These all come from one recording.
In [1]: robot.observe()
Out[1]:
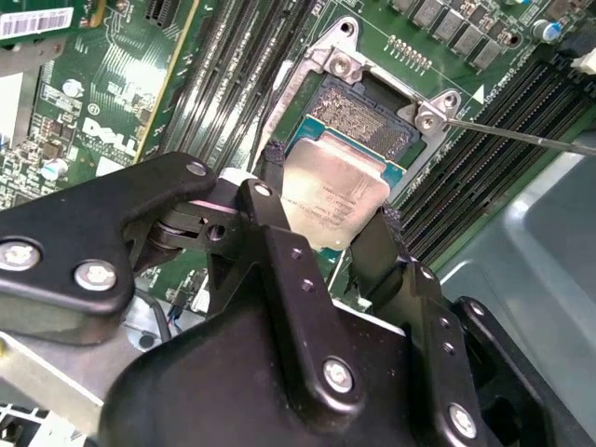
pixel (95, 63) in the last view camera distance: 16 cm.
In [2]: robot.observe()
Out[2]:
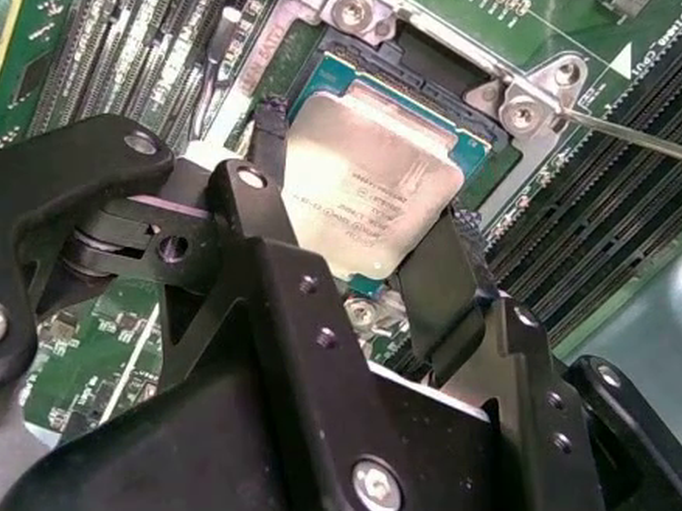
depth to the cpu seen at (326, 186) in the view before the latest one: 14 cm.
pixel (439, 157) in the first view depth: 18 cm.
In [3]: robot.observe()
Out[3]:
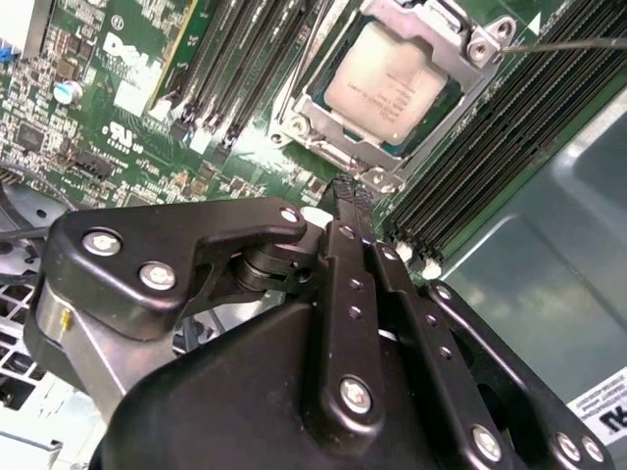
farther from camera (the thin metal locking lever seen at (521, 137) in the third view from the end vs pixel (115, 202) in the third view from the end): The thin metal locking lever seen at (521, 137) in the third view from the end.
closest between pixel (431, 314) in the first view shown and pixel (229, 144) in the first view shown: Pixel (431, 314) in the first view shown.
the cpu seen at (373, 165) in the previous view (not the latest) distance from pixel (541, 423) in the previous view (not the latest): 7 cm.
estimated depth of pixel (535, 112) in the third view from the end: 16 cm.
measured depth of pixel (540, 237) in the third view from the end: 17 cm.
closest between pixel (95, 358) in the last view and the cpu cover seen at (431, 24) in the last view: Pixel (95, 358) in the last view.
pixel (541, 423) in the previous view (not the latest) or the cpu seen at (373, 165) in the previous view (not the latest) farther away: The cpu seen at (373, 165) in the previous view (not the latest).
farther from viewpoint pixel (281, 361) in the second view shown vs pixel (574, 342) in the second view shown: Pixel (574, 342) in the second view shown.
